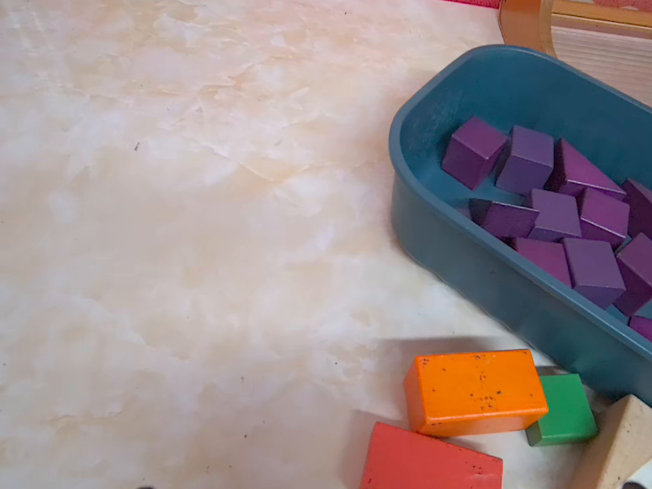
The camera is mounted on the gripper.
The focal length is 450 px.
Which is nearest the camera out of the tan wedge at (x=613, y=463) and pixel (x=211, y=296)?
tan wedge at (x=613, y=463)
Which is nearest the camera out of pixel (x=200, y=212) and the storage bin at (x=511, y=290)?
storage bin at (x=511, y=290)
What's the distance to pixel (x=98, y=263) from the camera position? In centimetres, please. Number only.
25.8
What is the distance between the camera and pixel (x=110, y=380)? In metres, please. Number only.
0.223
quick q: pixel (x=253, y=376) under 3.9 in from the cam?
No
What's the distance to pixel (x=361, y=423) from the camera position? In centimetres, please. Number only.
21.3
